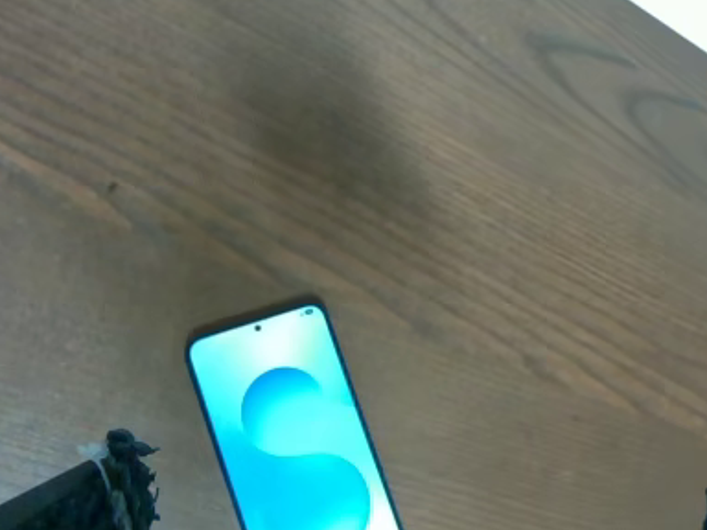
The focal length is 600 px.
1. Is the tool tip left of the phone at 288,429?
no
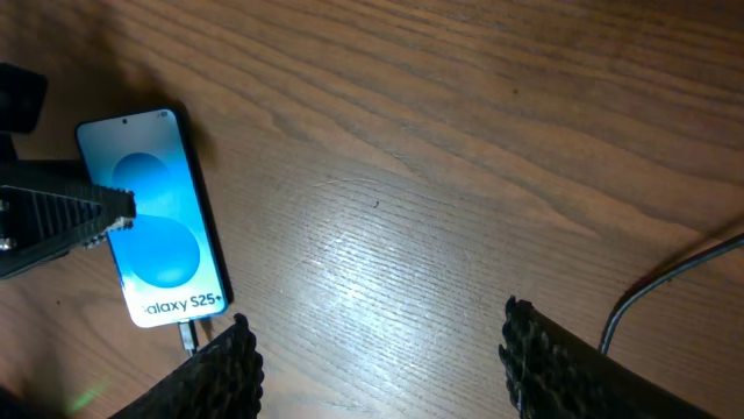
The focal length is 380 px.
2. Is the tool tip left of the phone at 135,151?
no
